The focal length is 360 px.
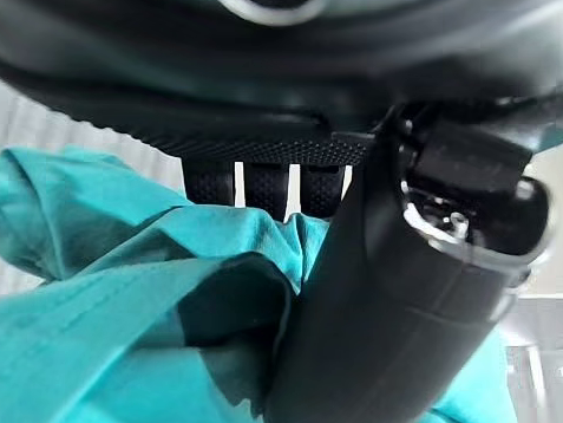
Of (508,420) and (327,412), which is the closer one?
(327,412)

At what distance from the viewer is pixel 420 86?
0.196 ft

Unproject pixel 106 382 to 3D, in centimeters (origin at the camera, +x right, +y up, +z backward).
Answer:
(-3.7, -3.6, -7.7)

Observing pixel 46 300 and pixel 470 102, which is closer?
pixel 470 102

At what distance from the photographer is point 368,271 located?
66 millimetres

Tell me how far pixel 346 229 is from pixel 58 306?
7.0 cm

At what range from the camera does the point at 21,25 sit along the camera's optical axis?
5.9 centimetres

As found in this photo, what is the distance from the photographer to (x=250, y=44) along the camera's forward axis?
0.057 metres

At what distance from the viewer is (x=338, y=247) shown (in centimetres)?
7.4

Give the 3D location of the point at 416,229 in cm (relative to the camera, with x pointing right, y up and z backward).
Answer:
(2.3, -0.3, -6.0)

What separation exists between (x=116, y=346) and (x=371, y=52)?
2.99 inches

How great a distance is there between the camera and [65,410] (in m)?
0.068

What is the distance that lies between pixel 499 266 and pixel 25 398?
89 millimetres

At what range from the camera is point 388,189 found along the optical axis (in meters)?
0.063

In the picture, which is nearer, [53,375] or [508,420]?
[53,375]

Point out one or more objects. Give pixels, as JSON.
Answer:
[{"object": "teal cloth", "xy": [103, 349]}]

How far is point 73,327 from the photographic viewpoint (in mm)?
83

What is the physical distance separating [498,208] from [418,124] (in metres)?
0.022
